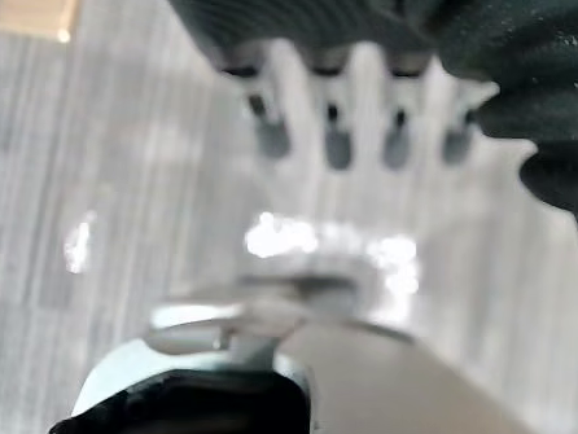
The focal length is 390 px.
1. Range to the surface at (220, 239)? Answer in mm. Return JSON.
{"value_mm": 592}
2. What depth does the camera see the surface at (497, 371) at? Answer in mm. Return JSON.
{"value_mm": 528}
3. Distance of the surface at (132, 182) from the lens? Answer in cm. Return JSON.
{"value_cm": 61.2}
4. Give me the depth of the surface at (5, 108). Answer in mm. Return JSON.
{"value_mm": 639}
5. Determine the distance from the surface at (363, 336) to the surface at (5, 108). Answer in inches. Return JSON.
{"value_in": 26.1}
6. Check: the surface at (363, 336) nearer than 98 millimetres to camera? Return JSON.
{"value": false}
